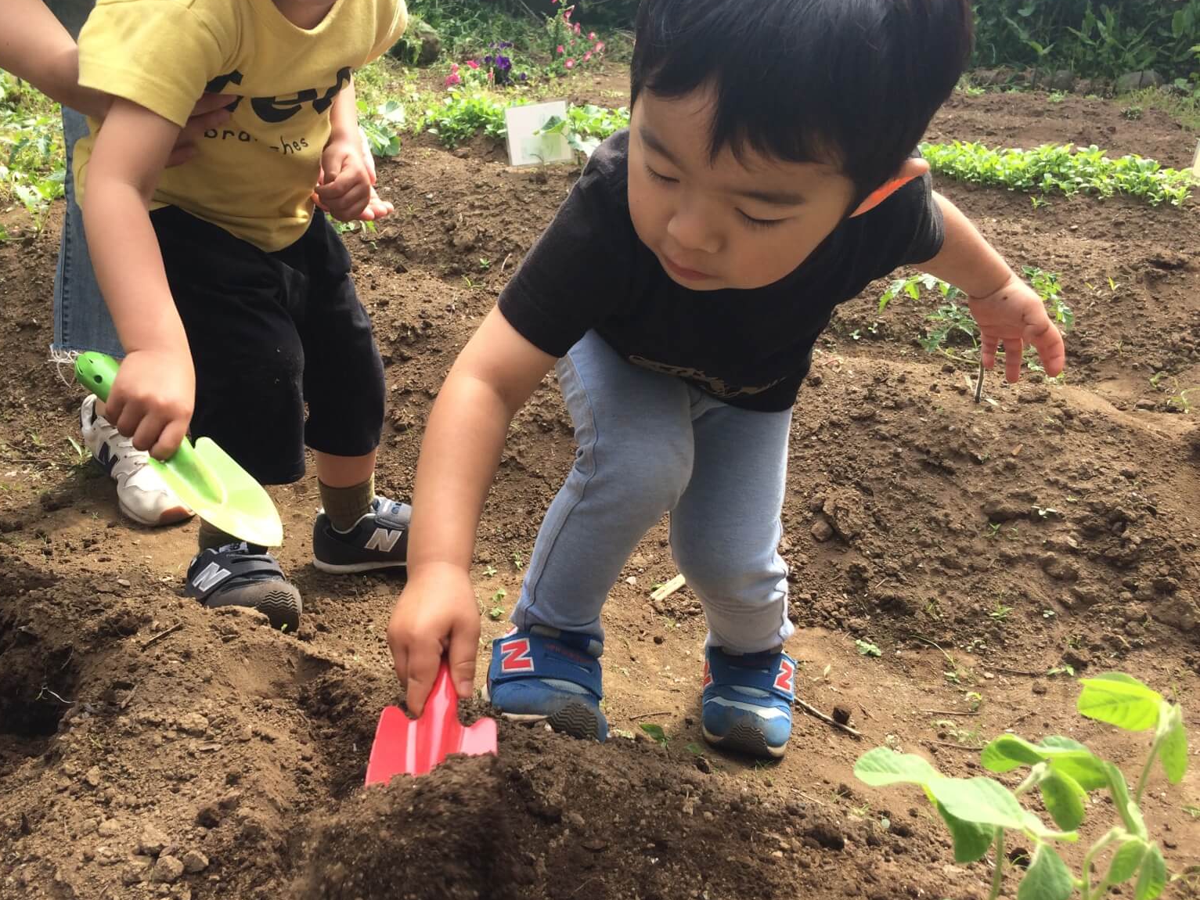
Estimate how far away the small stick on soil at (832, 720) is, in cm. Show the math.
Edges: (794, 700), (861, 738)
Physical size ~ 13.9 cm
Apparent size = sqrt((861 - 794)**2 + (738 - 700)**2) = 77 px
Focal length ~ 1120 px
Depth = focal length * physical size / apparent size = 1120 * 13.9 / 77 = 202.2 cm
